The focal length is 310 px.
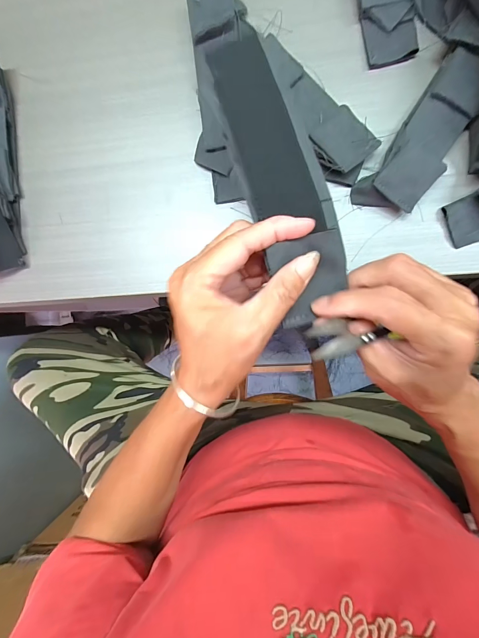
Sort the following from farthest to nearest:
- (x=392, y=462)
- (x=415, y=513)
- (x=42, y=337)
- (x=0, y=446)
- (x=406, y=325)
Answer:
(x=0, y=446)
(x=42, y=337)
(x=392, y=462)
(x=415, y=513)
(x=406, y=325)

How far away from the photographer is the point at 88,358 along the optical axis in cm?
46.7

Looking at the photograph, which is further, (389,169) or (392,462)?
(392,462)

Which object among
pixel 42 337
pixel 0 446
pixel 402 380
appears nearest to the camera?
pixel 402 380

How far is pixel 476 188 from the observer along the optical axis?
0.286 metres

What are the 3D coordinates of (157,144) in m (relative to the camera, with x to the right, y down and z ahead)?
(-0.090, -0.190, 0.333)

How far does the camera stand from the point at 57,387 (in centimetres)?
42.9

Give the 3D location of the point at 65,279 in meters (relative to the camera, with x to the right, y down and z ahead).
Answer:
(-0.200, -0.045, 0.353)

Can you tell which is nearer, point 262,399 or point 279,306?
point 279,306

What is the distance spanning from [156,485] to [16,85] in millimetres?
440

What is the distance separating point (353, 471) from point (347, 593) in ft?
0.330

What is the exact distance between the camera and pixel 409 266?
0.557 ft

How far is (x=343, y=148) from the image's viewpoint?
0.927ft

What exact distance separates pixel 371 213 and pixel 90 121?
0.318m

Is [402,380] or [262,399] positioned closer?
[402,380]

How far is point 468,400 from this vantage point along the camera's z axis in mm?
212

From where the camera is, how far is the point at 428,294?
0.169 meters

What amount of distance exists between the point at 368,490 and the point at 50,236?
1.317 feet

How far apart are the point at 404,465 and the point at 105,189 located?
43.9cm

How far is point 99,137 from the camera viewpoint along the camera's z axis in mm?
335

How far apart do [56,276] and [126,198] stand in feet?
0.395

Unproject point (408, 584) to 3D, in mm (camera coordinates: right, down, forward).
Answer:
(99, 157, 181)

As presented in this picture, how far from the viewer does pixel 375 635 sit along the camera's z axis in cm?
16.4
